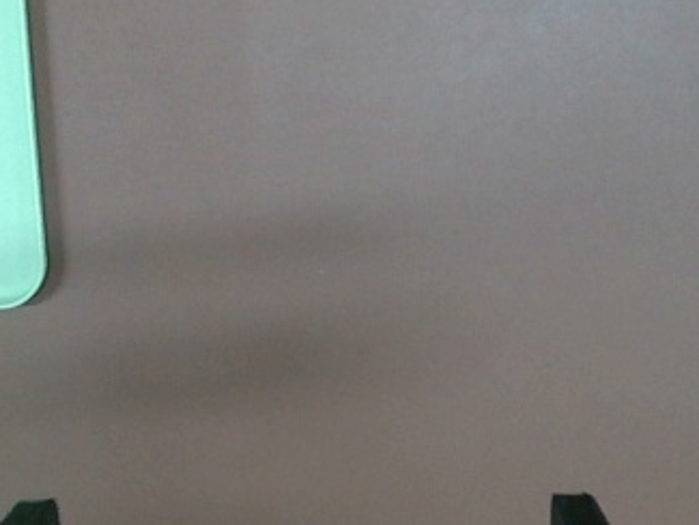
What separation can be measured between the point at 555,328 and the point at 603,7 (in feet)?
0.744

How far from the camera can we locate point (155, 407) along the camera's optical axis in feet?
2.075

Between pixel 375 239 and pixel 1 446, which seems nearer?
pixel 375 239

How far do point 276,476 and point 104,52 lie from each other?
1.100 ft

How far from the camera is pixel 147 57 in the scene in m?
0.584

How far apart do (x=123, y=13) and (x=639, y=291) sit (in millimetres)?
415

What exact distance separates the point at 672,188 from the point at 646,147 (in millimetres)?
34

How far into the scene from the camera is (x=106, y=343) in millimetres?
626

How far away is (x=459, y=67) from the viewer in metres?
0.570

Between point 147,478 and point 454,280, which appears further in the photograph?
point 147,478

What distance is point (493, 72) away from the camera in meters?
0.569

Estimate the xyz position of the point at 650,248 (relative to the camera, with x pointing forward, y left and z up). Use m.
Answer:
(0.584, -0.213, 0.010)

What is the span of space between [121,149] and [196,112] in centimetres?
6.2

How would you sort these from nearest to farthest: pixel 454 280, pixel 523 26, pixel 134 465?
pixel 523 26
pixel 454 280
pixel 134 465

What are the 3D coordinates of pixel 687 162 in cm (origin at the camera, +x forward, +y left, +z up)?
(57.1, -23.5, 7.0)

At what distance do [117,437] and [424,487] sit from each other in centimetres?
23.4

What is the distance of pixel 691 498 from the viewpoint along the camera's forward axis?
2.020 ft

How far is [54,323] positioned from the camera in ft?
2.054

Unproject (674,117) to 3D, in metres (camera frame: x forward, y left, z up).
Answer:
(0.566, -0.225, 0.101)

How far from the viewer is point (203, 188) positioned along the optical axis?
0.599 metres

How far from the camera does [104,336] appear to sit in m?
0.625

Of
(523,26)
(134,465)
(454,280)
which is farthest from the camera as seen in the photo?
(134,465)
